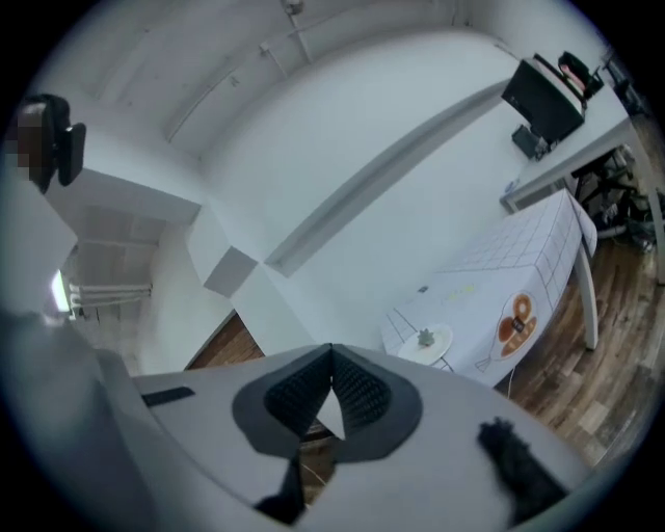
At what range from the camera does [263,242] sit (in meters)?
0.899

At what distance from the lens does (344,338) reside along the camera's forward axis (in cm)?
85.4

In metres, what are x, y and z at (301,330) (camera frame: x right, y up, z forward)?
(-0.173, -0.361, 0.792)

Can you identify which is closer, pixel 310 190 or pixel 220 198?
pixel 310 190

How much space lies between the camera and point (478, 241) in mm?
590

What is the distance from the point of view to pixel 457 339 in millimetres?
247

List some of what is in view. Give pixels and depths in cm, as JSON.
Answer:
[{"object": "plate", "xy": [441, 339], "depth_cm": 28.9}]

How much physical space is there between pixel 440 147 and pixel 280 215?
1.077 m

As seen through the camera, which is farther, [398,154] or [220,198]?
[220,198]

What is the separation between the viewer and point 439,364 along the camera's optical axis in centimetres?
23.0

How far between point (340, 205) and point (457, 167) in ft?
2.484

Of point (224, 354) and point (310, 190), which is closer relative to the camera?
point (310, 190)

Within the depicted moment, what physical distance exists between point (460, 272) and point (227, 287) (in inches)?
47.43

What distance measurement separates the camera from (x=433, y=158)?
74.3cm

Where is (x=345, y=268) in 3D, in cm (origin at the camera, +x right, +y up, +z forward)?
(6.3, -2.9, 87.1)

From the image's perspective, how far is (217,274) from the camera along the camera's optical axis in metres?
0.795

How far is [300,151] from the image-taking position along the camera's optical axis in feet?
2.802

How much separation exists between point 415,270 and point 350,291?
1.196ft
